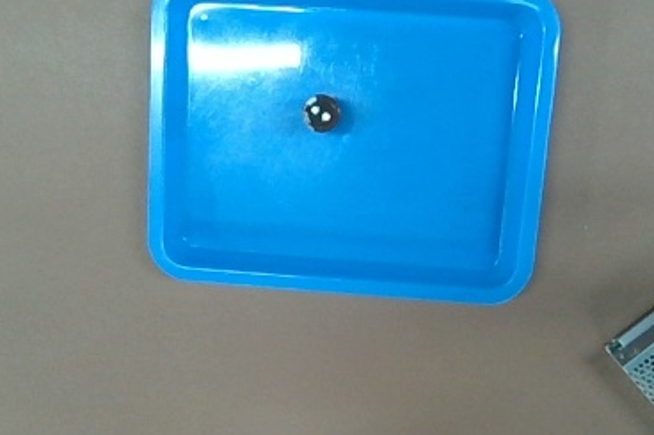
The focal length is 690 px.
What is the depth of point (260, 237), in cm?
62.0
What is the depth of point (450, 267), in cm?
61.8
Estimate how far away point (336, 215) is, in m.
0.614
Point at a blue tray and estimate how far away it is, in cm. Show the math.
Pixel: (400, 190)
Edge pixels: (149, 118), (546, 148)
Apparent size = √((546 - 149)² + (148 - 118)²) = 398 px
True size ≈ 33.3 cm
Depth = focal length · true size / apparent size = 690 · 33.3 / 398 = 57.7 cm
